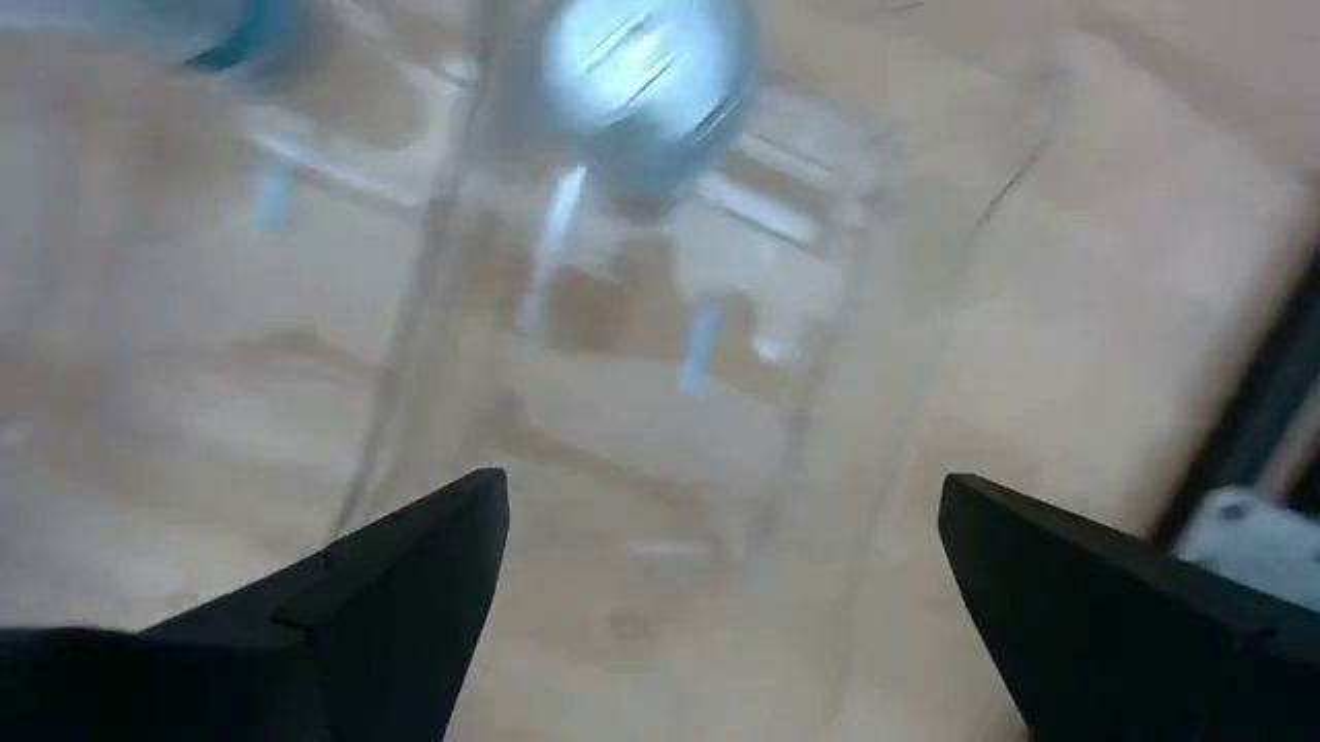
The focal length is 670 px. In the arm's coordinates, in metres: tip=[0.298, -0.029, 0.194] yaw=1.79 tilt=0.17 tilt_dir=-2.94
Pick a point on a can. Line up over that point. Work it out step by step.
Can: at (634, 64)
Going straight down, the gripper lands at: (685, 333)
Gap right in the picture ≈ -0.018 m
Gap up in the picture ≈ 0.085 m
Picture right, in the arm's axes = (cos(yaw), sin(yaw)) = (cos(1.79), sin(1.79)) = (-0.217, 0.976)
Picture up, in the arm's axes = (-sin(yaw), cos(yaw)) = (-0.976, -0.217)
Move = gap right × picture right + gap up × picture up = -0.018 × (-0.217, 0.976) + 0.085 × (-0.976, -0.217) = (-0.079, -0.036) m
Target = tip + move = (0.298, -0.029) + (-0.079, -0.036) = (0.219, -0.065) m
Length of the move = √((-0.079)² + (-0.036)²) = 0.087 m
Already lined up (within 0.02 m)? 0.087 ≥ 0.02, so no
